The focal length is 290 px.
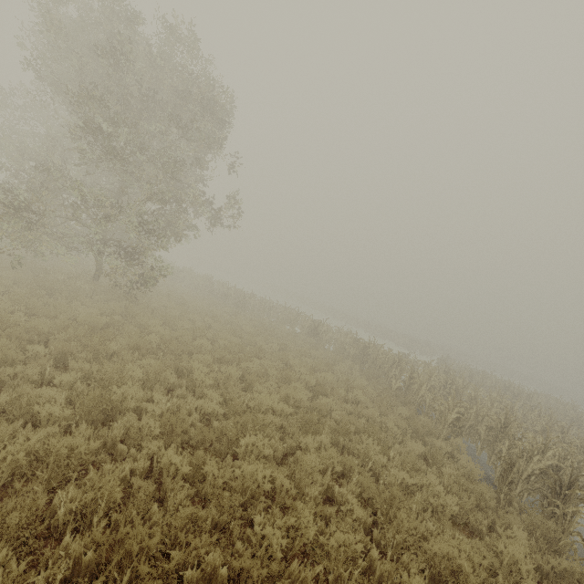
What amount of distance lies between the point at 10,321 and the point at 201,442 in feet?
18.8

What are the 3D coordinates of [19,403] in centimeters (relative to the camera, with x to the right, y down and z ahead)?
(-458, 188, 491)

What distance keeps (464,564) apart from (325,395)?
20.3ft

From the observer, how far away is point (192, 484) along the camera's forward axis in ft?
15.3

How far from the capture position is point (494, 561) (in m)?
4.92

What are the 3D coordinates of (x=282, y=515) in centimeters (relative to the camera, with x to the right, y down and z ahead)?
(-14, 332, 434)

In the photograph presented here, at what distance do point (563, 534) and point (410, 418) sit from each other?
16.3ft

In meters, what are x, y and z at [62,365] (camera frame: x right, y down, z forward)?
(-5.42, 1.74, 6.90)

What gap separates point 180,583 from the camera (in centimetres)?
333

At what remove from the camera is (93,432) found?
5184 mm

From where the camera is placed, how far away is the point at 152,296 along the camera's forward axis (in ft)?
53.6

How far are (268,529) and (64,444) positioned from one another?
9.64 feet

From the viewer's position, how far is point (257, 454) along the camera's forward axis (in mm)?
5586

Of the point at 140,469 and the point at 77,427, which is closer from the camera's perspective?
the point at 140,469

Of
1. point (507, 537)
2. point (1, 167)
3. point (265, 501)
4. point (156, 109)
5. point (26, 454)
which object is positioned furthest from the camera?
point (1, 167)

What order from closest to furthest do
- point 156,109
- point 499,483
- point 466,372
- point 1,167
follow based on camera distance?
point 499,483 → point 156,109 → point 1,167 → point 466,372

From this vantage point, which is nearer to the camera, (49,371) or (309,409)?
(49,371)

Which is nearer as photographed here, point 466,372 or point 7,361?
point 7,361

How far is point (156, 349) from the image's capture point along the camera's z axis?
9.51 metres

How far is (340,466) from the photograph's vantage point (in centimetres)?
589

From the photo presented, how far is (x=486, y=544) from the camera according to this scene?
549cm

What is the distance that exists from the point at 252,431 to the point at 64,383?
382cm

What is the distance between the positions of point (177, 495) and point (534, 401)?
24.2 m
